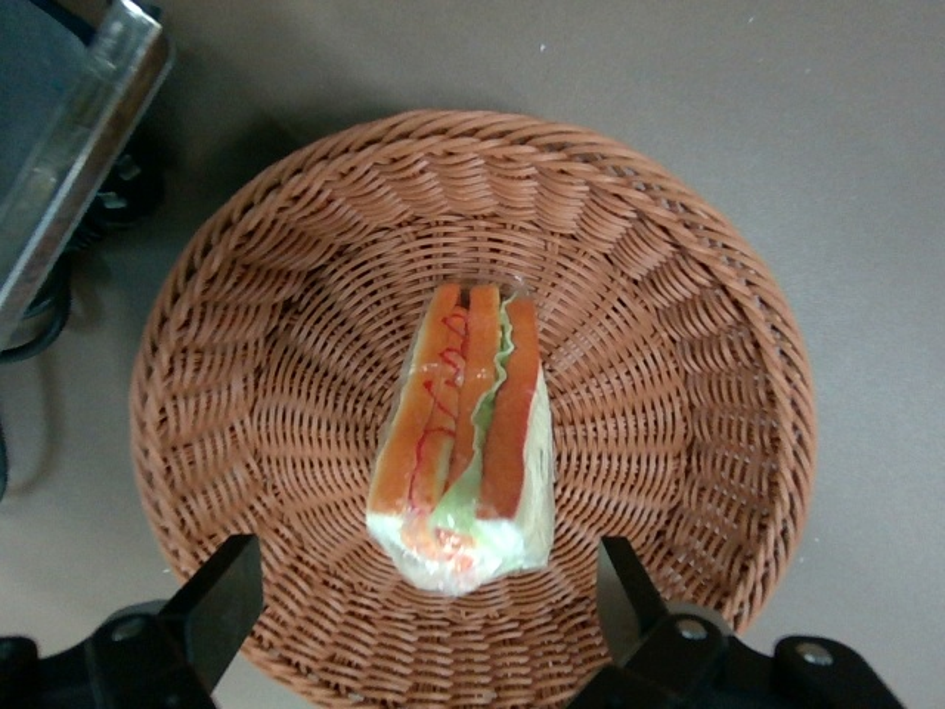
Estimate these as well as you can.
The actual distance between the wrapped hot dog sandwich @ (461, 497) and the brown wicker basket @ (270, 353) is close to 15.9 centimeters.
